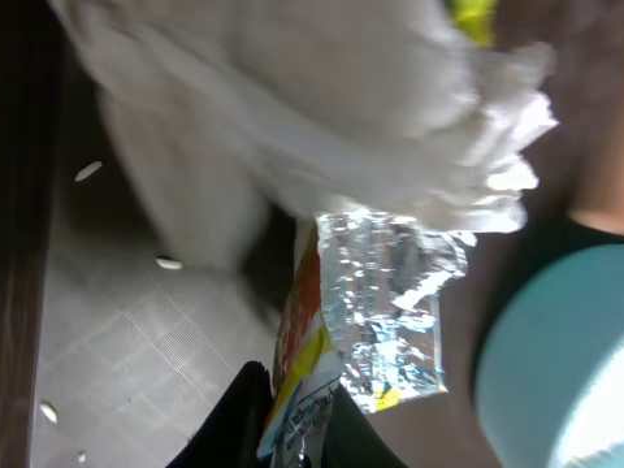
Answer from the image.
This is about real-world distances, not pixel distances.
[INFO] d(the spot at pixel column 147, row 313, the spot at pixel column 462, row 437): 14.0 cm.
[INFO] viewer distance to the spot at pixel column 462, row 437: 17.9 cm.
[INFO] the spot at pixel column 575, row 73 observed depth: 14.8 cm.
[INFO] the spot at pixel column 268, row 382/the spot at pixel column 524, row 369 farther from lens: The spot at pixel column 524, row 369.
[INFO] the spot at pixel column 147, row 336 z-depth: 11.9 cm.
